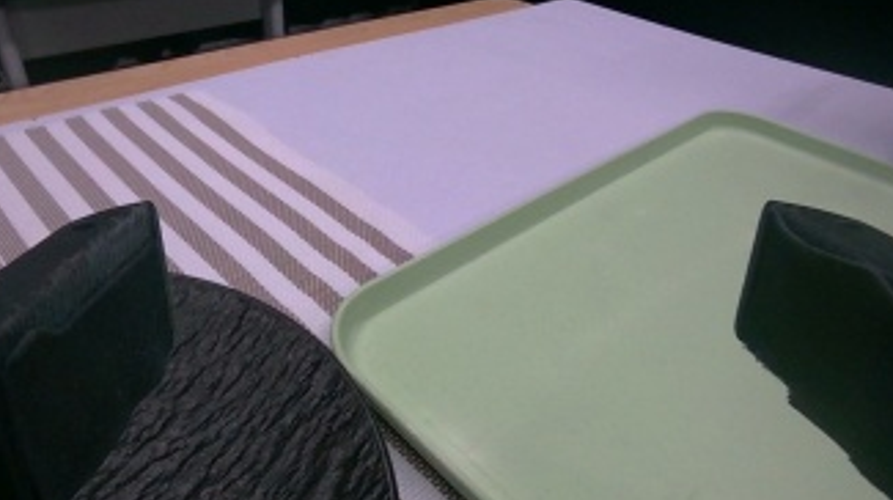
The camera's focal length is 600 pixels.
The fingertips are 0.117 m off the work surface.
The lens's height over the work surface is 0.176 m.
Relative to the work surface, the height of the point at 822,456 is 0.000 m.
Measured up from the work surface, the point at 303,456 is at 0.017 m.
